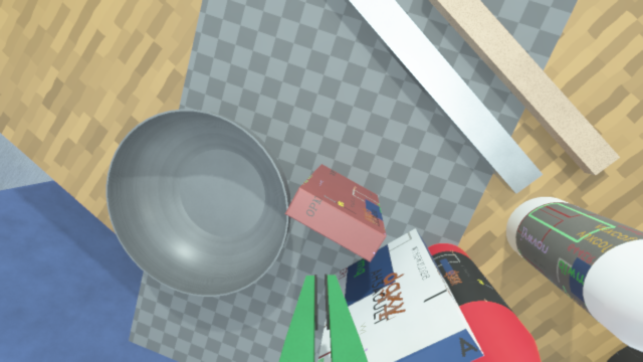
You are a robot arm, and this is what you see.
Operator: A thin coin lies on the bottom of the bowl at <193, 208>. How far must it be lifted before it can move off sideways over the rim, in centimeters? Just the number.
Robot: 4.2
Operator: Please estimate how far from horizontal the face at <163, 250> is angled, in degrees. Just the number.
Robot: 60
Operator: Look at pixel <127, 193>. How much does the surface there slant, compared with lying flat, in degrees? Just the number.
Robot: 72
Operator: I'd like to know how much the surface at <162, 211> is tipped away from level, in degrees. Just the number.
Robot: 39
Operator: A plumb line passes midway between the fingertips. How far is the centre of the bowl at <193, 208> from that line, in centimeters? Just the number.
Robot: 10.1
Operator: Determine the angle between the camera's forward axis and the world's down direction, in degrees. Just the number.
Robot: 14
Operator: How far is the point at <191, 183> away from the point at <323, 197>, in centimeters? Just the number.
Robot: 14.6
